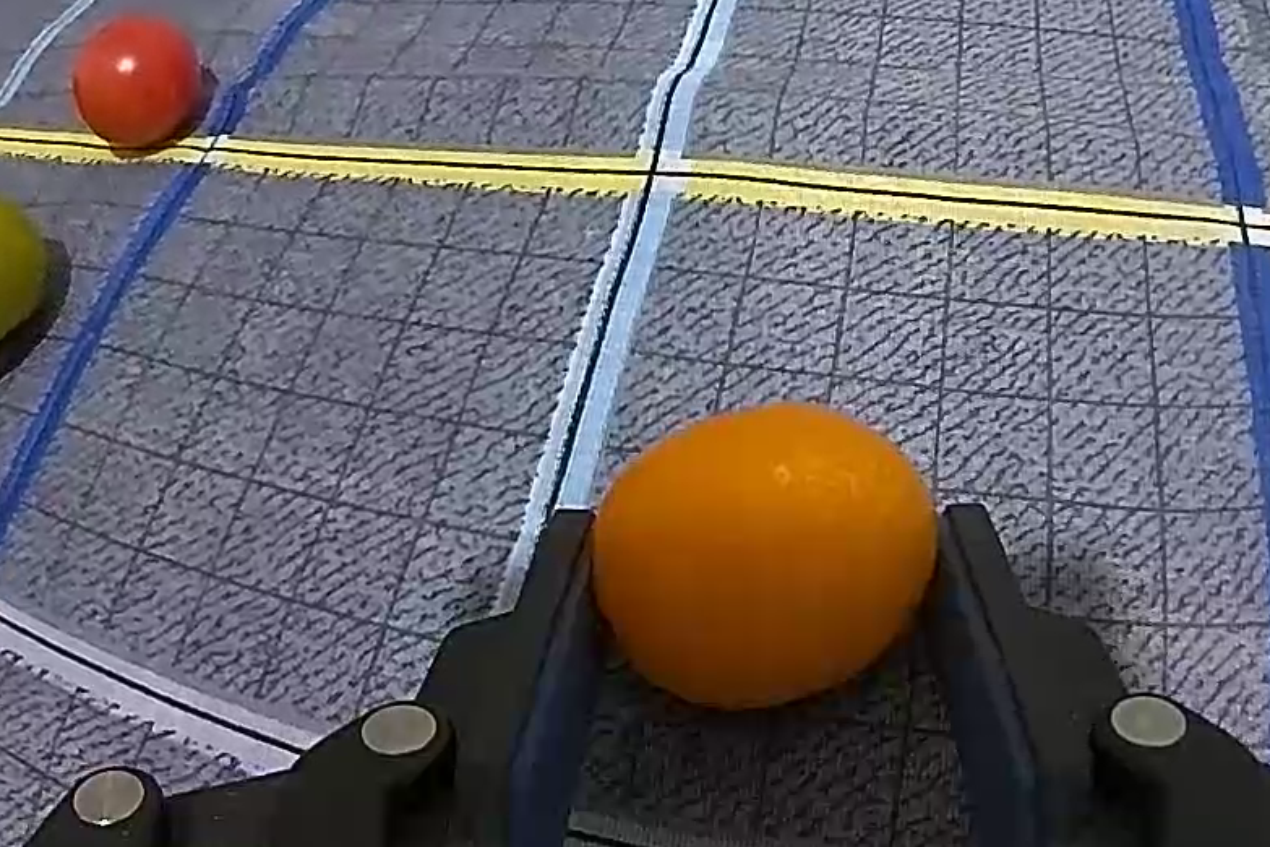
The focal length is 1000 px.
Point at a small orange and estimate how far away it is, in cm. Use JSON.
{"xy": [764, 544], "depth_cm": 9.8}
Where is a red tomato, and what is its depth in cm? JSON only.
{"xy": [141, 90], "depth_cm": 18.2}
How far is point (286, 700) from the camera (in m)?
0.118
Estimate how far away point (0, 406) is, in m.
0.153
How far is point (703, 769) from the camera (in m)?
0.111
